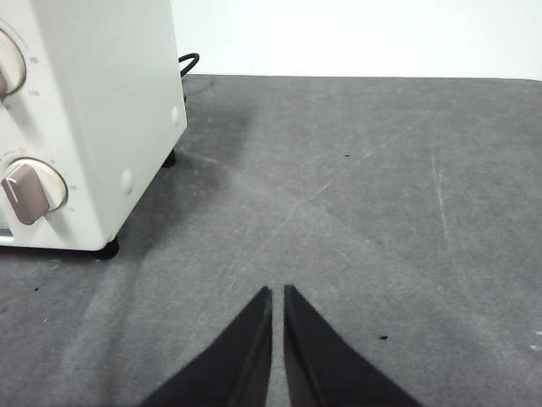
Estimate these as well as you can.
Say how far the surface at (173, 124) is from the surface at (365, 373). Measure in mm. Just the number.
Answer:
349
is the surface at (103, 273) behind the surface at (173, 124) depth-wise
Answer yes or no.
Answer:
No
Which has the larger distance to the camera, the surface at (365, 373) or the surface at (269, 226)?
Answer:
surface at (269, 226)
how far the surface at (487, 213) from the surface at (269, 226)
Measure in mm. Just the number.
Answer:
194
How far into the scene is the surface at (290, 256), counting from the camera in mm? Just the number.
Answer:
308
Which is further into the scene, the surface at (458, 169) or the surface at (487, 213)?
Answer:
surface at (458, 169)
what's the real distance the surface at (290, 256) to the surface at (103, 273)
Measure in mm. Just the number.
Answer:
137
